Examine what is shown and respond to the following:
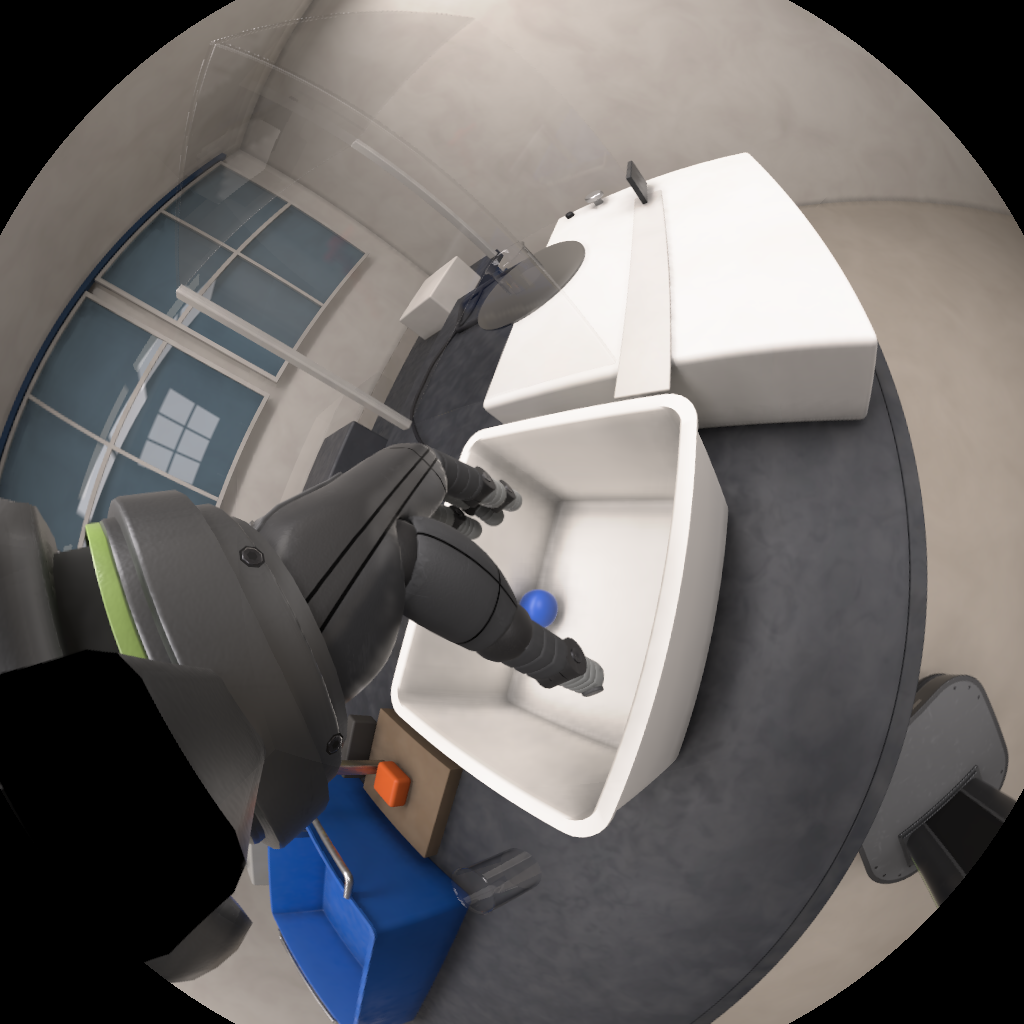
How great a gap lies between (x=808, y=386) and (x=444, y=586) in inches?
14.94

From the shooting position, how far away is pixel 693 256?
32.2cm

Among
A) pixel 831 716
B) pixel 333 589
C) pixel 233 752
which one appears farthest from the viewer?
pixel 831 716

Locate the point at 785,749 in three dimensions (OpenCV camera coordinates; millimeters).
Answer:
(253, 220, 200)

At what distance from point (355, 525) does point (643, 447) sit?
276mm

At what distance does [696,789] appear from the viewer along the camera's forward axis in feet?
0.777

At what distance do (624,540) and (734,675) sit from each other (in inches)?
7.93

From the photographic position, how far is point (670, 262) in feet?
1.134

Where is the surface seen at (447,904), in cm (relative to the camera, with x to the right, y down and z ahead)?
(-9.4, 57.1, 27.0)

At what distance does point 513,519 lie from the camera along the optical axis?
16.69 inches

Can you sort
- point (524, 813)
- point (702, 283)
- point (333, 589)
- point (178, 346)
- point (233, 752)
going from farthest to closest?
point (178, 346) > point (524, 813) > point (702, 283) > point (333, 589) > point (233, 752)

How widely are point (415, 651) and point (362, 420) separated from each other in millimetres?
2372

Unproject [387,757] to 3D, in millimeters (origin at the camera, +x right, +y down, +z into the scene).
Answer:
(-223, 441, 495)

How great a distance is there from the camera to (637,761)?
0.172 metres

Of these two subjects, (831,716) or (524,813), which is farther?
(524,813)

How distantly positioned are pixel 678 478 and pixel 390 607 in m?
0.194

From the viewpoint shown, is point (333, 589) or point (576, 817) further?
point (576, 817)

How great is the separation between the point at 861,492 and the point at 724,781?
0.319 meters

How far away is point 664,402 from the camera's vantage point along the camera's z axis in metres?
0.231

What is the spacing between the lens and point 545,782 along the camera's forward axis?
0.204 metres

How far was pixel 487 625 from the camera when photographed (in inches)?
3.30

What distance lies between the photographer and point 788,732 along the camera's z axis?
206mm

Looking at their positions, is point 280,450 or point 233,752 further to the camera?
point 280,450
